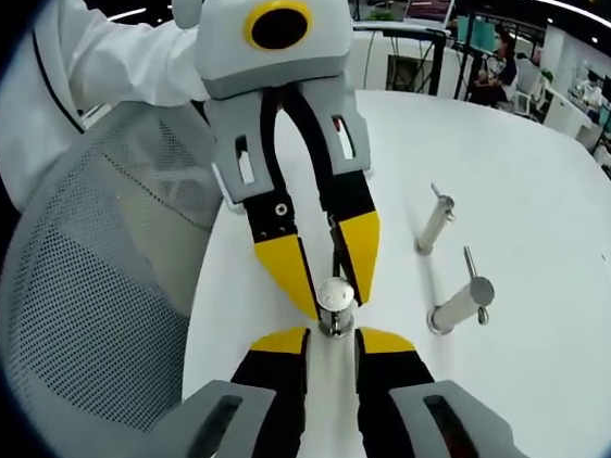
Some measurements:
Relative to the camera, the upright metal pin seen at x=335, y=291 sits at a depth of 11 centimeters.
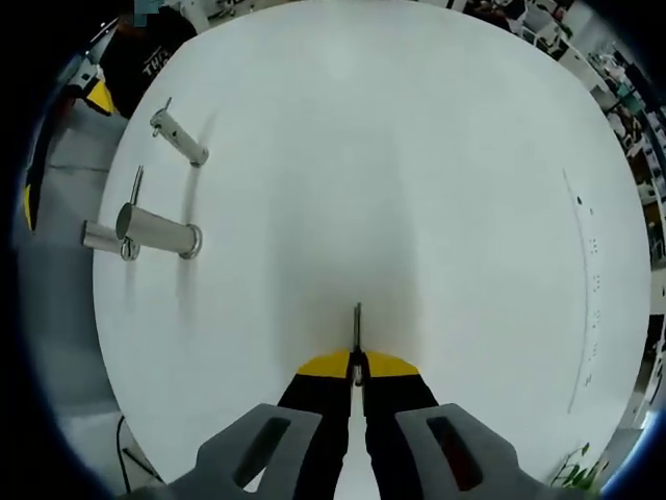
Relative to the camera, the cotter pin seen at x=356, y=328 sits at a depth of 12 centimeters.
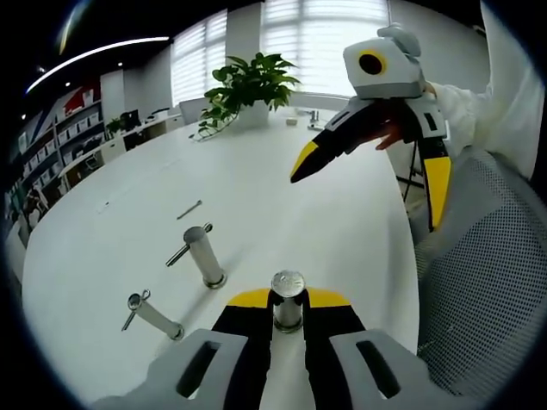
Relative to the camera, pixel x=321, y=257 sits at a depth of 19 centimeters.
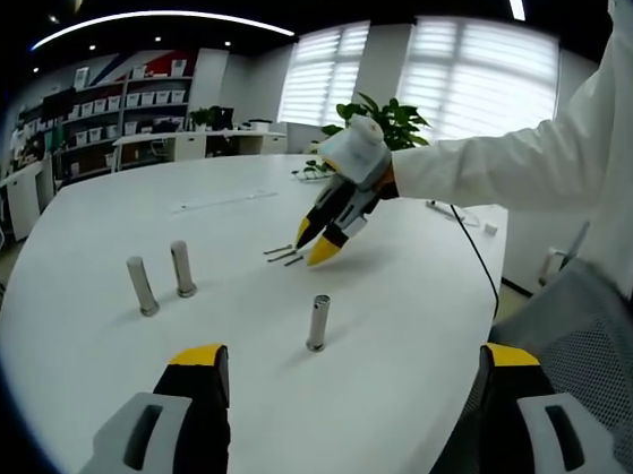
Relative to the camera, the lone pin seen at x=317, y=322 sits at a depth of 20 centimeters.
